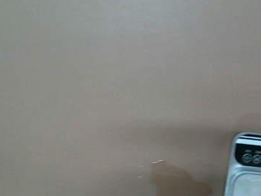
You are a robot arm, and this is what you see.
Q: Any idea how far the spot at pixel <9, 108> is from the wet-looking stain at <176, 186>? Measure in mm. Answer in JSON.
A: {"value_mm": 285}
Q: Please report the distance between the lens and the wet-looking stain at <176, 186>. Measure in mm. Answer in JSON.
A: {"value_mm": 435}
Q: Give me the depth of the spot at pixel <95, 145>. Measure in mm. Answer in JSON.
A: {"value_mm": 445}
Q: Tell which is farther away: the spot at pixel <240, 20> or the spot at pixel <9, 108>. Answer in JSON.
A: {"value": "spot at pixel <9, 108>"}
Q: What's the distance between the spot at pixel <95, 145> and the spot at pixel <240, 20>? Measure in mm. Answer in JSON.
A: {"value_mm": 279}
